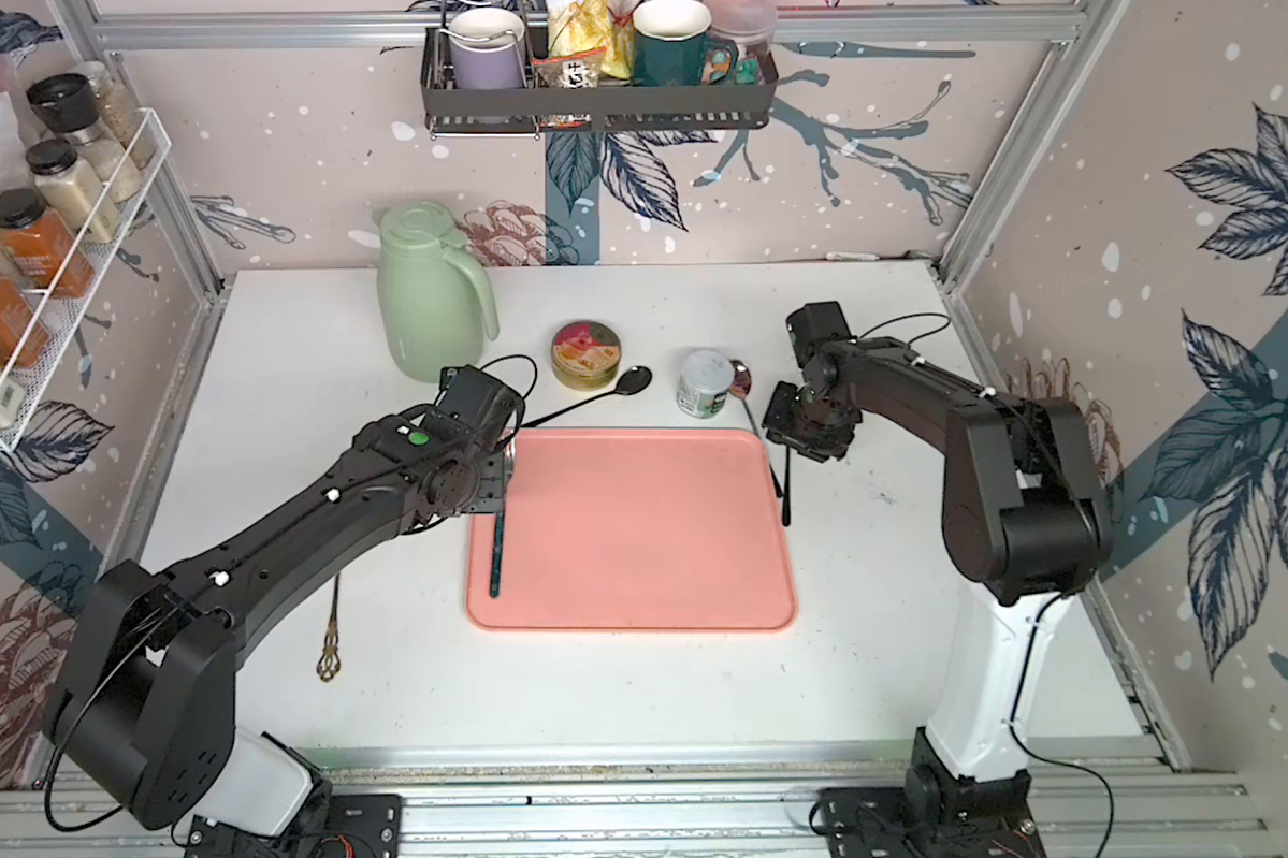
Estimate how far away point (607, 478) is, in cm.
100.5
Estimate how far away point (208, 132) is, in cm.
108.6
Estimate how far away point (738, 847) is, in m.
0.740
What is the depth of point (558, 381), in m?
1.103
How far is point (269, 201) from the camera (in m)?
1.182
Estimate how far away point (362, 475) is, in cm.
57.3
